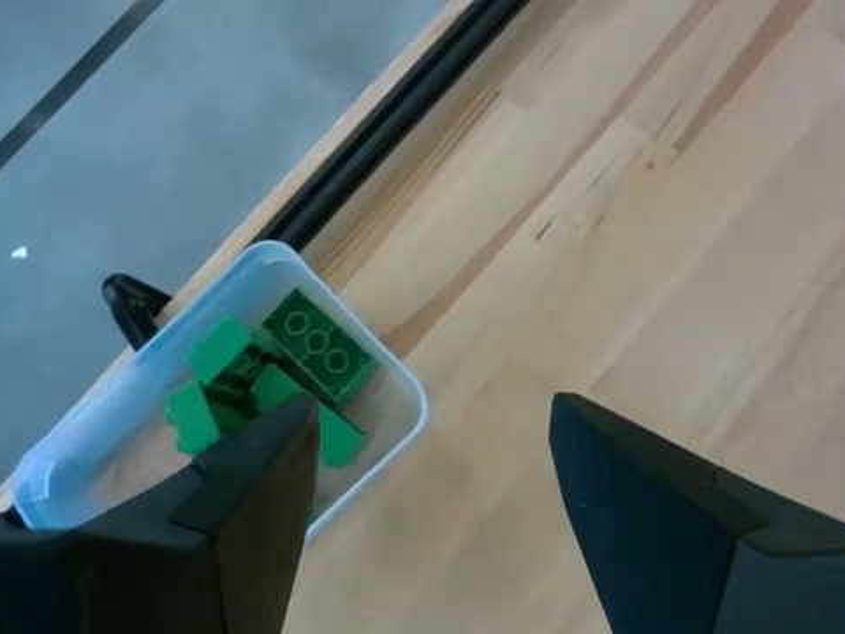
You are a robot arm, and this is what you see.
- What lateral offset separates the green block at x=340, y=367 from the gripper's fingertips, in millimetres?
- Left 40 millimetres
- Tell me the along-axis distance from the gripper's tips to the green block at x=340, y=367. (in millimetres)
- 192 millimetres
